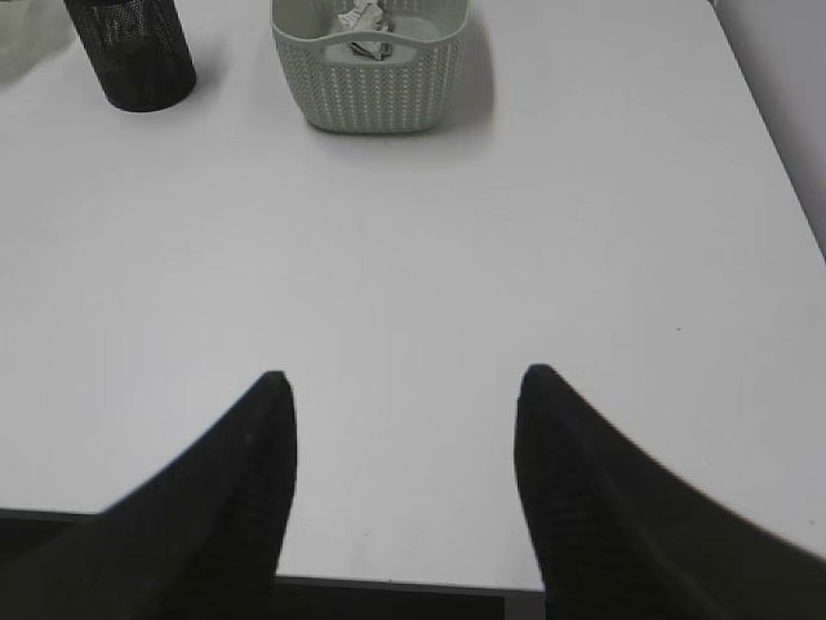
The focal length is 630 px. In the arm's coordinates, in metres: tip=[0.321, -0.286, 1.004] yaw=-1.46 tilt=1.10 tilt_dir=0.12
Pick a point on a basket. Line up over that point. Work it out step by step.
Basket: at (349, 93)
Spot straight below the gripper: below the image
Gap right in the image ≈ -0.041 m
Gap up in the image ≈ 0.351 m
Image right, in the arm's axes = (cos(yaw), sin(yaw)) = (cos(-1.46), sin(-1.46)) = (0.111, -0.994)
Image up, in the arm's axes = (-sin(yaw), cos(yaw)) = (0.994, 0.111)
Move = gap right * image right + gap up * image up = -0.041 * (0.111, -0.994) + 0.351 * (0.994, 0.111) = (0.344, 0.080) m
Target = tip + move = (0.321, -0.286) + (0.344, 0.080) = (0.665, -0.206) m
Length of the move = sqrt(0.344^2 + 0.080^2) = 0.353 m
Lined up before moving (within 0.02 m)? 0.353 >= 0.02, so no
